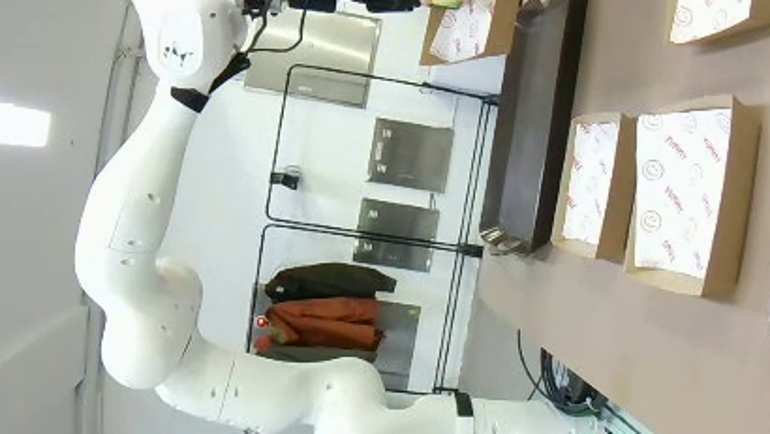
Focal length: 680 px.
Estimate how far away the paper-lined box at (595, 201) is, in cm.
69.9
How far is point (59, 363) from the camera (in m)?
3.328
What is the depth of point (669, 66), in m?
0.590
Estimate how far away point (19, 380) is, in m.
2.801
